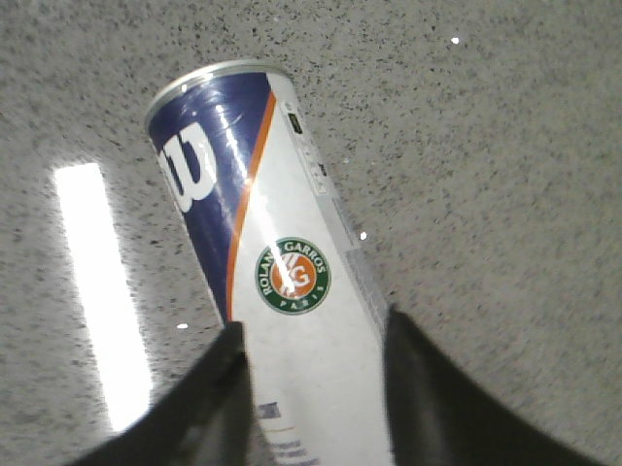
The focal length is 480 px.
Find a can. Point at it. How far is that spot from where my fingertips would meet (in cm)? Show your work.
Where the fingertips would meet: pixel (320, 353), depth ≈ 11.7 cm
Can: pixel (277, 247), depth ≈ 17.0 cm
Ahead = object depth - fingertip depth = 17.0 - 11.7 = 5.3 cm
Right of the fingertips ≈ -1.4 cm
Down from the fingertips ≈ -2.3 cm
Distance = √(ahead² + right² + down²) = √(5.3² + (-1.4)² + (-2.3)²) = 5.9 cm
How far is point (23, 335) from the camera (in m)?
0.23
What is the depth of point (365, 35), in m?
0.30
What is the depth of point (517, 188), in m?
0.30
